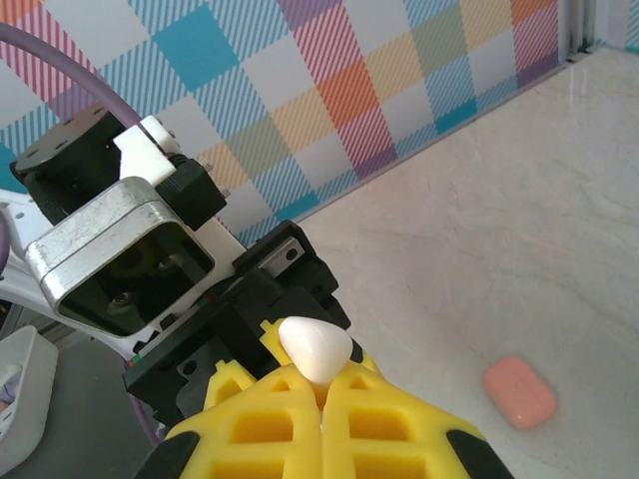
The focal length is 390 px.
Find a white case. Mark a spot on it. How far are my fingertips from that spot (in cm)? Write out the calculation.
Where the fingertips would meet: pixel (321, 388), depth ≈ 9.3 cm
White case: pixel (25, 348), depth ≈ 69.0 cm
Ahead = object depth − fingertip depth = 69.0 − 9.3 = 59.7 cm
Right of the fingertips ≈ -51.5 cm
Down from the fingertips ≈ 15.7 cm
Straight-line distance = √(ahead² + right² + down²) = √(59.7² + (-51.5)² + 15.7²) = 80.4 cm
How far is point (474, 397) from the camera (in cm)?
37.6
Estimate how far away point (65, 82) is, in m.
0.526
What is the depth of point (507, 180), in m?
0.540
